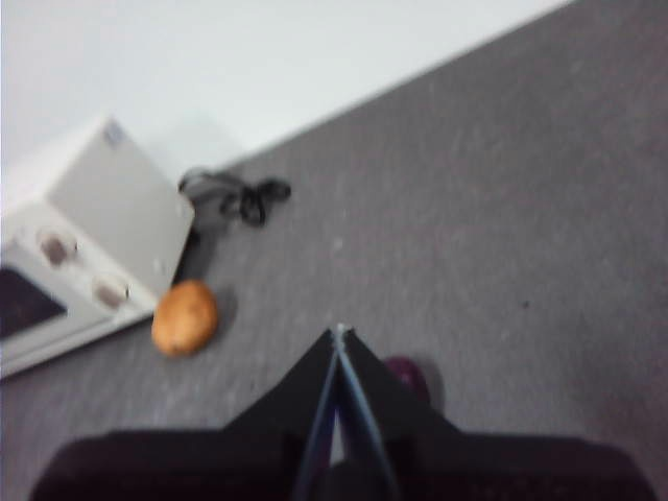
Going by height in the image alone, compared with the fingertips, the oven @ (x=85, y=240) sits higher.
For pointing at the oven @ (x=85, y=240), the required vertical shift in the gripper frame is down.
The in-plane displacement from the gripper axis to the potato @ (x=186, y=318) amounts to 155 mm left and 163 mm down.
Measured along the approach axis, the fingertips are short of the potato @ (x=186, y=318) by 299 mm.
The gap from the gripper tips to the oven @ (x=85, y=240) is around 432 mm.
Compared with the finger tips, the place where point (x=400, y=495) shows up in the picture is lower.
